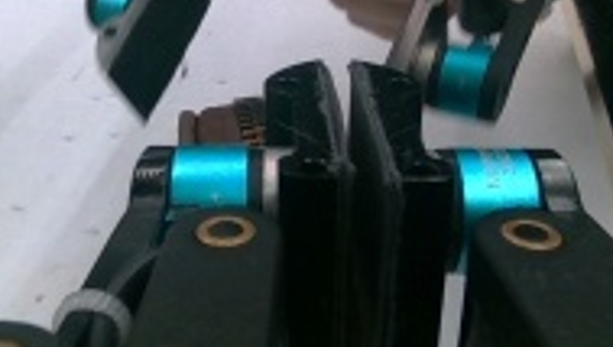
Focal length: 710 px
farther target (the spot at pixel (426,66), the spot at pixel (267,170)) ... the spot at pixel (426,66)
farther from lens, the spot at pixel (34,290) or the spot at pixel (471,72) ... the spot at pixel (34,290)
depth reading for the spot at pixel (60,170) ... 0.28 metres
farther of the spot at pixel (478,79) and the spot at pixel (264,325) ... the spot at pixel (478,79)
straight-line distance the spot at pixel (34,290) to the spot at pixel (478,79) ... 0.17 metres
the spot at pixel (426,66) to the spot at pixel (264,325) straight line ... 0.10 metres
